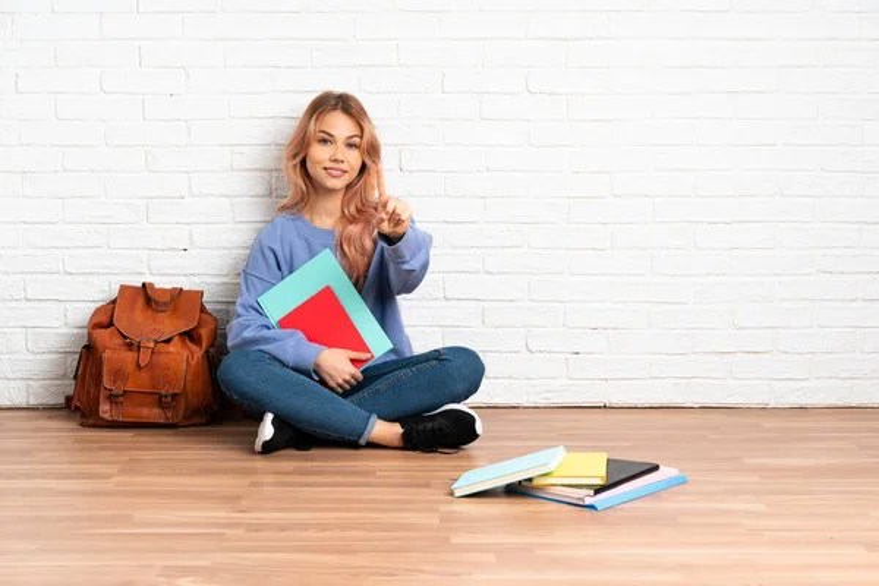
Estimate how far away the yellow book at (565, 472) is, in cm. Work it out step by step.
Opposite edges: (531, 480), (606, 480)
True size ≈ 16.1 cm
Apparent size = 606 - 531 = 75 px
Focal length ≈ 1180 px
Depth = focal length × true size / apparent size = 1180 × 16.1 / 75 = 253.3 cm
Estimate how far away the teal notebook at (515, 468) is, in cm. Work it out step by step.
Opposite edges: (451, 487), (563, 456)
True size ≈ 25.2 cm
Apparent size = √((563 - 451)² + (487 - 456)²) = 116 px
Depth = focal length × true size / apparent size = 1180 × 25.2 / 116 = 256.3 cm
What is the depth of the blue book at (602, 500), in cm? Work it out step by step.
Opposite edges: (514, 493), (683, 474)
True size ≈ 36.7 cm
Apparent size = √((683 - 514)² + (493 - 474)²) = 170 px
Depth = focal length × true size / apparent size = 1180 × 36.7 / 170 = 254.7 cm
